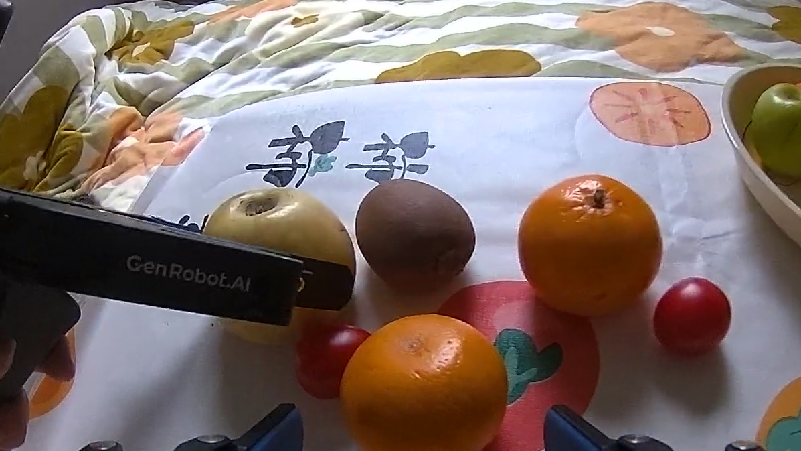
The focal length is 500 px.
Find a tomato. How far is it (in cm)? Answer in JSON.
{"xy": [328, 357], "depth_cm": 19.1}
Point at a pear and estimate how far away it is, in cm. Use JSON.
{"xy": [280, 225], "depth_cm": 19.6}
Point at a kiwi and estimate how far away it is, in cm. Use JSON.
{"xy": [415, 242], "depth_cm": 21.4}
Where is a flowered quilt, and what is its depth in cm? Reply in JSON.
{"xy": [480, 11], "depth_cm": 82.6}
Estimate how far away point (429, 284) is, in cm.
22.1
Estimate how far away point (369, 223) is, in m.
0.224
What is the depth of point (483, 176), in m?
0.272
